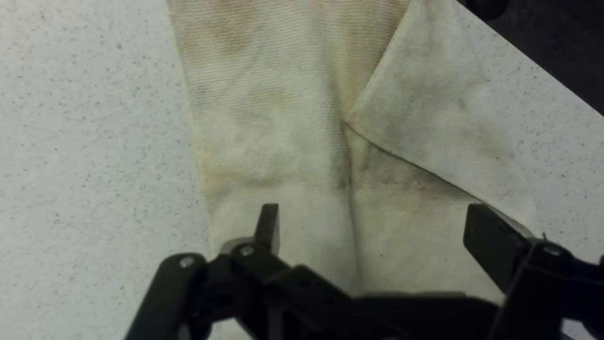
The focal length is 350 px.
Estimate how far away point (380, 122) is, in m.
0.238
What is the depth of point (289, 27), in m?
0.226
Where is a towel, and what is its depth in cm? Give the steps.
Pixel: (347, 129)
Endpoints: (195, 151), (511, 151)
Span in pixels = 511 − 195 = 316 px
Actual span ≈ 22.6 cm
Depth = focal length × actual span ÷ span in pixels = 350 × 22.6 ÷ 316 = 25.0 cm
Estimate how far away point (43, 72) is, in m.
0.231
